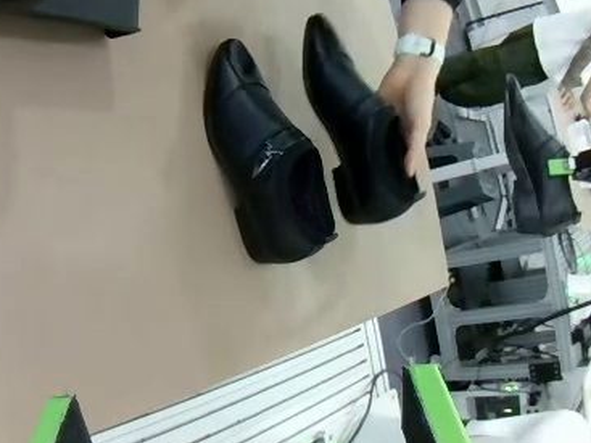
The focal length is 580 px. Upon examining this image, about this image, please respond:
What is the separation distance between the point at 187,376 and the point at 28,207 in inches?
9.34

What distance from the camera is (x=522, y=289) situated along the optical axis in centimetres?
271.7

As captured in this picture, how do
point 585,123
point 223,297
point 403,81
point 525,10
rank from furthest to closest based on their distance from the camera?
point 525,10 → point 585,123 → point 403,81 → point 223,297

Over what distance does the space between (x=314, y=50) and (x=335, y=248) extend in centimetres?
27.1

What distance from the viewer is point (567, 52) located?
92.59 inches

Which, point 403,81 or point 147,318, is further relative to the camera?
point 403,81

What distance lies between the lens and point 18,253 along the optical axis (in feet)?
1.50

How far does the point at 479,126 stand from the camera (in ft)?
12.56

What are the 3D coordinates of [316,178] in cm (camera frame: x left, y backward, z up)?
(-2.4, -66.2, 4.9)

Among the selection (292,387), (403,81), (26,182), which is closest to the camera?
(26,182)

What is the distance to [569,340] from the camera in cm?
238.1

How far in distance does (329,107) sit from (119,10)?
30.0 centimetres

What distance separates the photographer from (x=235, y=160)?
0.64 m

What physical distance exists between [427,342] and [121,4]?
266.2cm

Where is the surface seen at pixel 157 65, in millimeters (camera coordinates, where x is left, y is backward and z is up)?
(150, -615, 172)

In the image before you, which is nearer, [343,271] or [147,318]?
[147,318]

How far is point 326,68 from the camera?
2.350 feet

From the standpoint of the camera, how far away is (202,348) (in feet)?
1.97

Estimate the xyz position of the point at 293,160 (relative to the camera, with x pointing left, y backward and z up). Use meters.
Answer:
(0.001, -0.625, 0.065)

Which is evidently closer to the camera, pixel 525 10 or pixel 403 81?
pixel 403 81

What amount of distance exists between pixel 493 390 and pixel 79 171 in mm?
2691

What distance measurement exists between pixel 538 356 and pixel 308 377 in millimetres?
2112

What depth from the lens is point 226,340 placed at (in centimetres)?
62.7
